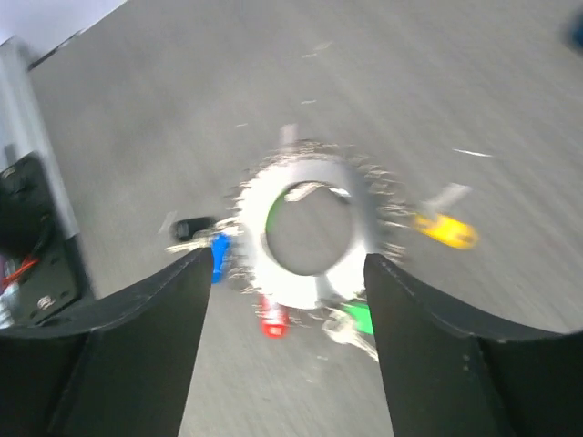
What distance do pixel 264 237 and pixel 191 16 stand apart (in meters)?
0.29

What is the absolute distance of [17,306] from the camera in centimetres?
37.0

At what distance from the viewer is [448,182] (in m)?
0.30

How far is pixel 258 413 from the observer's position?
290mm

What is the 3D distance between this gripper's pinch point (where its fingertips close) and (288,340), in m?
0.17

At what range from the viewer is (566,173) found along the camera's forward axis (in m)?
0.28

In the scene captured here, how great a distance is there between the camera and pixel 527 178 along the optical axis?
28.4 centimetres

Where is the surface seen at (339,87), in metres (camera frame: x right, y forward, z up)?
(0.046, 0.350, 0.128)

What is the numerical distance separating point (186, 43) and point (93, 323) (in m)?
0.42

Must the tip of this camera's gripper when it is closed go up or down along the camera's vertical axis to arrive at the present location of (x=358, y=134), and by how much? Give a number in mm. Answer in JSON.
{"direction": "up", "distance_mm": 96}

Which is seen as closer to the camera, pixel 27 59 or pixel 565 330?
pixel 565 330

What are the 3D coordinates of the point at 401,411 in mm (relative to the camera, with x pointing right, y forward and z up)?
(30, 99, -55)

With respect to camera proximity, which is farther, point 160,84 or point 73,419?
point 160,84

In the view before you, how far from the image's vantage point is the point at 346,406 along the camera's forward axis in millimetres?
275

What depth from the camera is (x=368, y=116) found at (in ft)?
1.10

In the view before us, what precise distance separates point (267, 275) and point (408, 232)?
0.415 ft

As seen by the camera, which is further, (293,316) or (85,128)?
(85,128)

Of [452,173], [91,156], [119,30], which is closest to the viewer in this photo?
[452,173]

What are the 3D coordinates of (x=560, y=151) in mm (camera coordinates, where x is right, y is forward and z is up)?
(215, 283, 53)

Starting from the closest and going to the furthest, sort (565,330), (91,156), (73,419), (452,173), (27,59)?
(73,419)
(565,330)
(452,173)
(91,156)
(27,59)

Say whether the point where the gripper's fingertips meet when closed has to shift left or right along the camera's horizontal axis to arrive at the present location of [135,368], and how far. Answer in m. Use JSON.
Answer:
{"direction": "left", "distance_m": 0.032}

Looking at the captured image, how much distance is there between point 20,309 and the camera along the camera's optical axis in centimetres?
36.7

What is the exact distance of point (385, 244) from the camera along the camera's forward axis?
0.982ft

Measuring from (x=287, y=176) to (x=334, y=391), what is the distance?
0.624ft

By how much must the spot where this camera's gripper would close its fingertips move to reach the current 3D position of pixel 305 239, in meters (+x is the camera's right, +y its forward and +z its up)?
(0.014, 0.169, -0.002)

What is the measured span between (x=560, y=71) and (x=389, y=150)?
156mm

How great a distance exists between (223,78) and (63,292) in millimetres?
279
